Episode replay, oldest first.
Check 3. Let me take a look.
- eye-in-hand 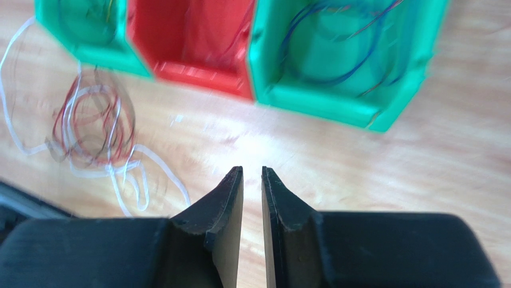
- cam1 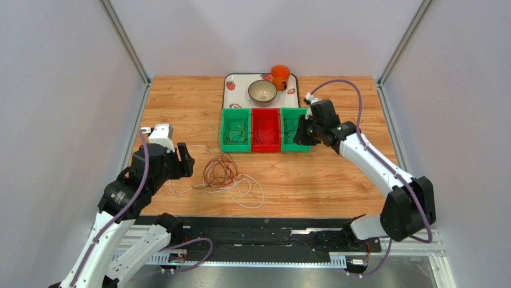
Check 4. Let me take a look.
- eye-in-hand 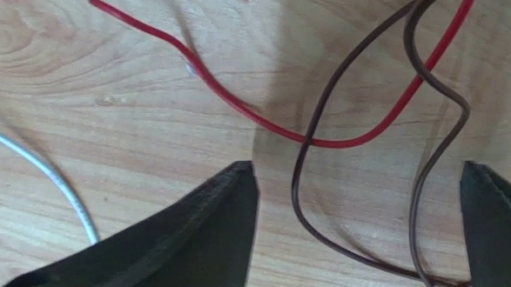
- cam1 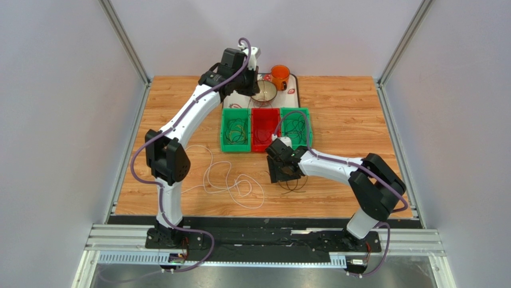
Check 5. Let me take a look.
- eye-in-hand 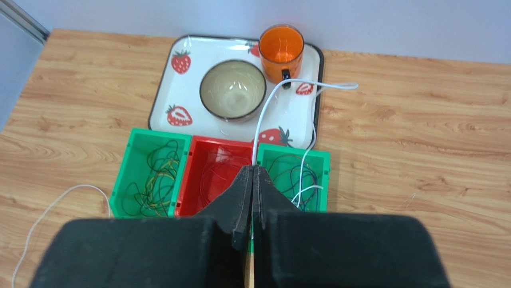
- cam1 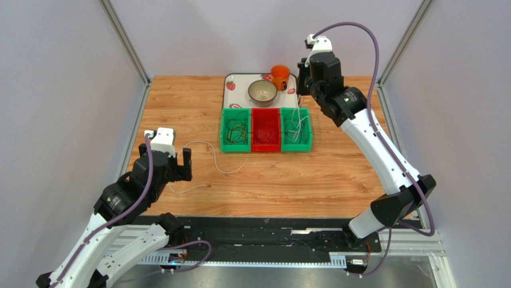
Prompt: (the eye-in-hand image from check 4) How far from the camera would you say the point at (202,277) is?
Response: approx. 106 millimetres

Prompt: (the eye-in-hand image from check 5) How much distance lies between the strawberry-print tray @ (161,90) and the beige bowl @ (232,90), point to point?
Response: approx. 164 millimetres

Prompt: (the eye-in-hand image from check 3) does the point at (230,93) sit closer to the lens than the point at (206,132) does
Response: yes

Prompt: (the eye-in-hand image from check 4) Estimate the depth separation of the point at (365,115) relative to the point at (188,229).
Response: approx. 45 millimetres

